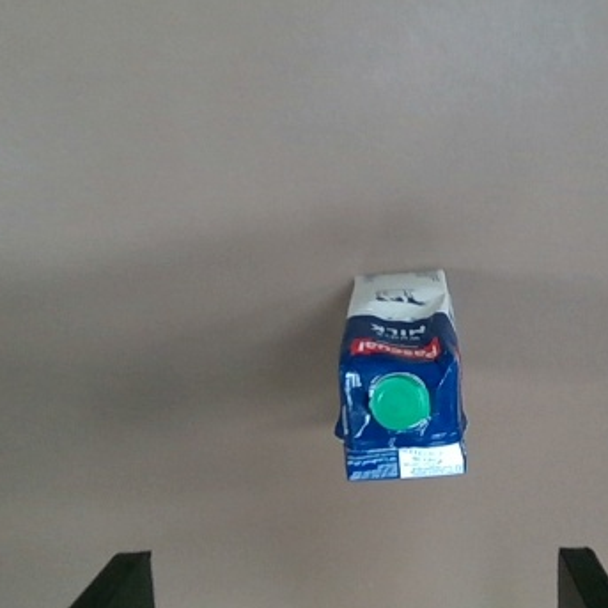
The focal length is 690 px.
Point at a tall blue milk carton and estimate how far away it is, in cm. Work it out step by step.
Pixel: (403, 422)
Edge pixels: (340, 380), (459, 371)
Size in pixels = √((459 - 340)² + (380 - 371)²) = 119 px
True size ≈ 6.9 cm
Depth = focal length · true size / size in pixels = 690 · 6.9 / 119 = 40.0 cm
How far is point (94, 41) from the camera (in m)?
0.53
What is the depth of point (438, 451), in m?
0.40
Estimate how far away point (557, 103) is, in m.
0.54
